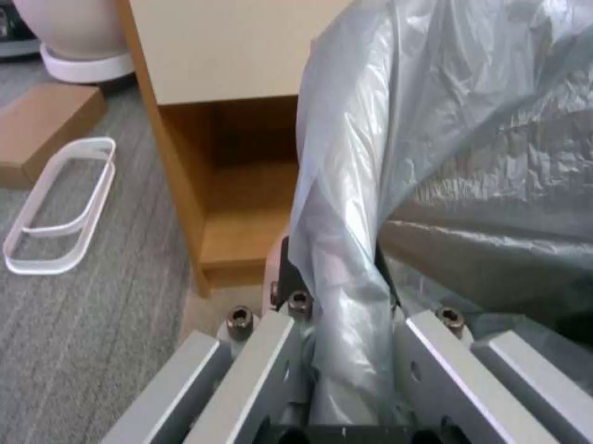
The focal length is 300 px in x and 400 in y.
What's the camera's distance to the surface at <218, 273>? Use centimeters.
It's about 50.7 cm away.
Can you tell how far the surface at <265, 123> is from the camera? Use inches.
Its depth is about 26.9 in.
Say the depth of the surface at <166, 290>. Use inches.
About 21.0 in from the camera.
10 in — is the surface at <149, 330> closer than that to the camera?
No.
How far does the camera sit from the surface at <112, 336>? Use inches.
Roughly 19.1 in.
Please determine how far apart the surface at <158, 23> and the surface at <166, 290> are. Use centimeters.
roughly 35.5 cm
